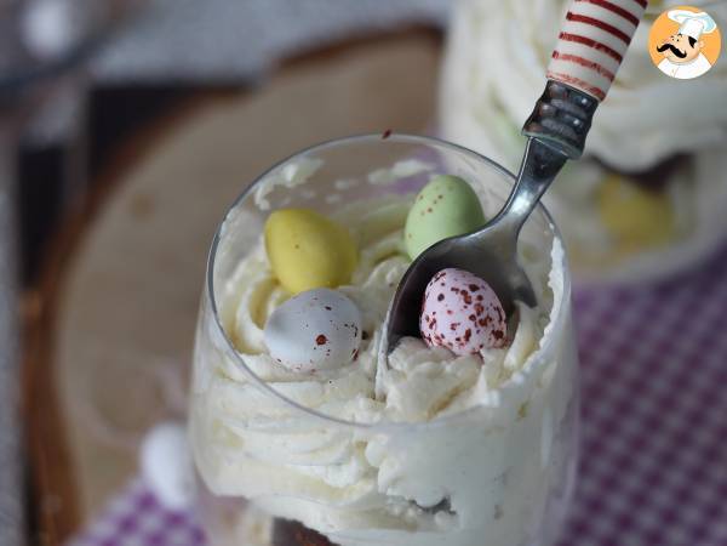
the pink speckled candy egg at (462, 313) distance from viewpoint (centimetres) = 36
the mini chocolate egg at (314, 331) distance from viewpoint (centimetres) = 36
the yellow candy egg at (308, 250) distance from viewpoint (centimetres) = 38
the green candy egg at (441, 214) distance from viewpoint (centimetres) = 38
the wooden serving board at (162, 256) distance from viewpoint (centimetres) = 53
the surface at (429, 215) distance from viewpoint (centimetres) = 38
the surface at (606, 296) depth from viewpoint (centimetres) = 52
